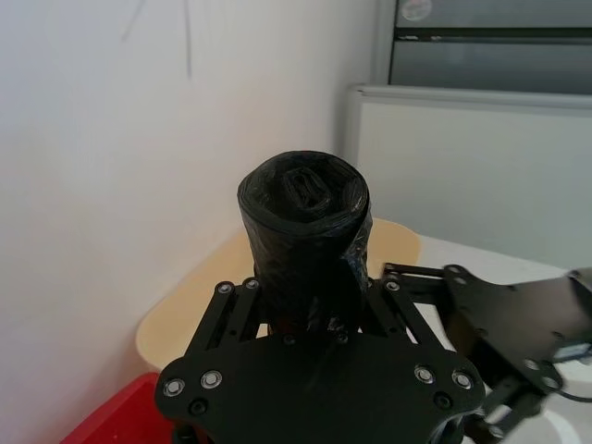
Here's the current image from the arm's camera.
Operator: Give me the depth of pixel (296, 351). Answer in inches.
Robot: 5 in
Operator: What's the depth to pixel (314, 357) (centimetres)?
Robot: 12 cm
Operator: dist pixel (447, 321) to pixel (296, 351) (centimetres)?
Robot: 14 cm
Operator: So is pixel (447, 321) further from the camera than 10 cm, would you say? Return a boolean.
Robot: true
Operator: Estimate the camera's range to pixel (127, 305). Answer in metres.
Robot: 0.38 m
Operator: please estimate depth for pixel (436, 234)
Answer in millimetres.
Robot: 913 mm
